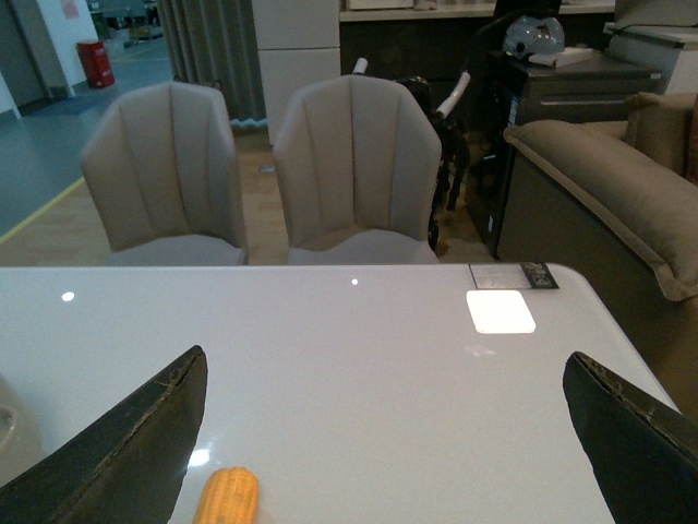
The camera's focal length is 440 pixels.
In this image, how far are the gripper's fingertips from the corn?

34.4 centimetres

